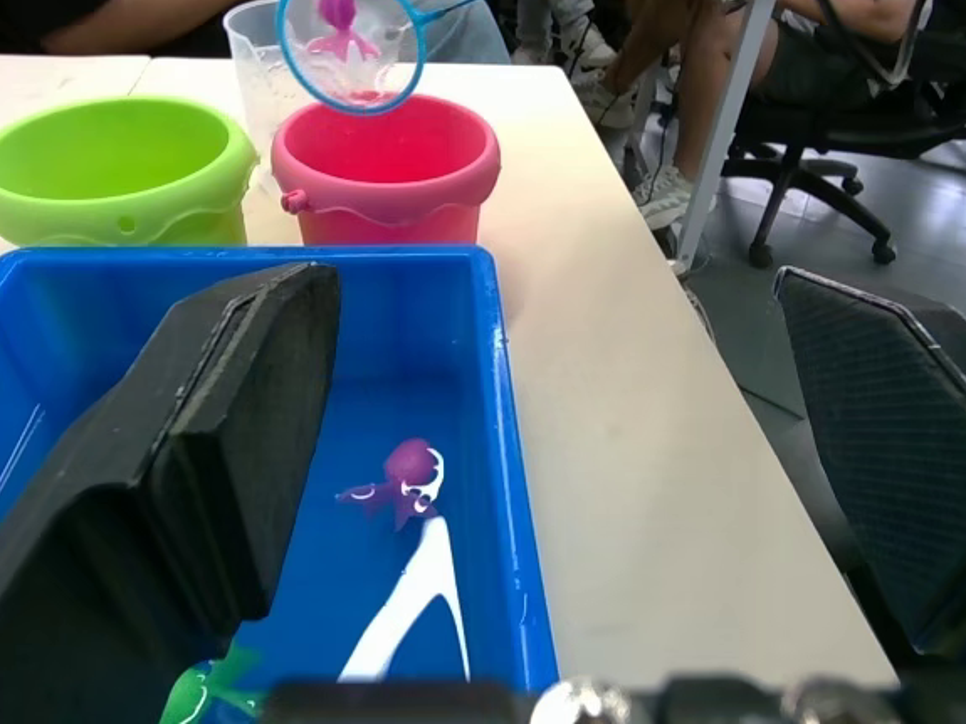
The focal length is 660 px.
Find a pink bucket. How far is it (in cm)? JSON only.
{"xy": [425, 195], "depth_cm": 30.1}
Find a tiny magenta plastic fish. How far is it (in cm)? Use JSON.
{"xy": [414, 471], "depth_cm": 24.8}
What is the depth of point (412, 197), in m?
0.299
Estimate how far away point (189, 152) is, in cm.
33.9
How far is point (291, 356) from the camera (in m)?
0.076
